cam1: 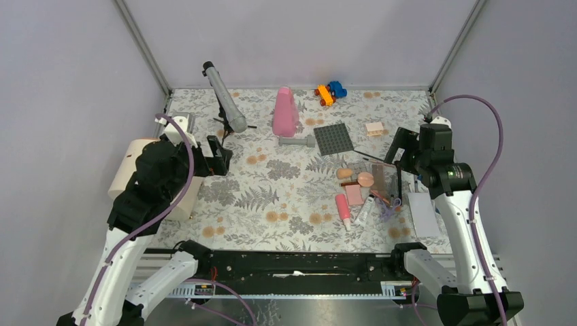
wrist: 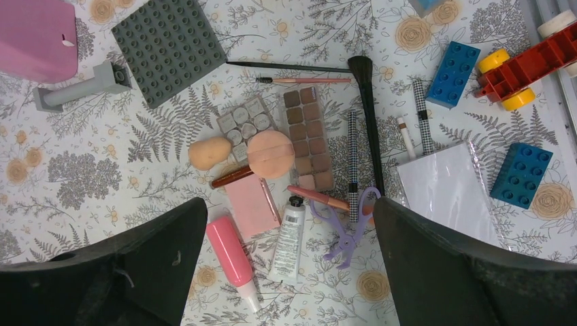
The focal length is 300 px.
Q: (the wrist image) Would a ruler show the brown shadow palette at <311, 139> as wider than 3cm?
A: Yep
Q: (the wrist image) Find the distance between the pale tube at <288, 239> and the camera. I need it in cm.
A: 36.1
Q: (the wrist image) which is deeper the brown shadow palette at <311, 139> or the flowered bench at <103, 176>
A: flowered bench
